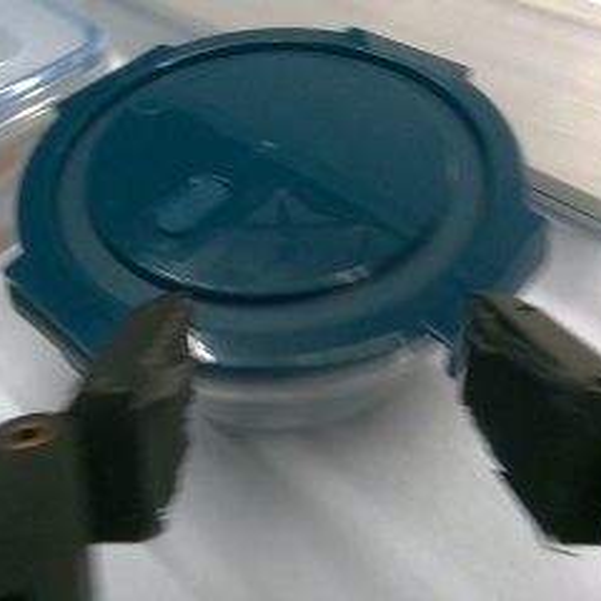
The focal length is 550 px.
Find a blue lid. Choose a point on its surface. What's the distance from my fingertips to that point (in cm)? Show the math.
Where the fingertips would meet: pixel (325, 331), depth ≈ 11.2 cm
Blue lid: pixel (276, 174), depth ≈ 16.6 cm
Forward = object depth - fingertip depth = 16.6 - 11.2 = 5.4 cm
Right of the fingertips ≈ -1.0 cm
Down from the fingertips ≈ -4.5 cm
Straight-line distance = √(forward² + right² + down²) = √(5.4² + (-1.0)² + (-4.5)²) = 7.1 cm
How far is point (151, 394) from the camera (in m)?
0.074
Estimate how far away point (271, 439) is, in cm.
18.2
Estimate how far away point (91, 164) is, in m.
0.174
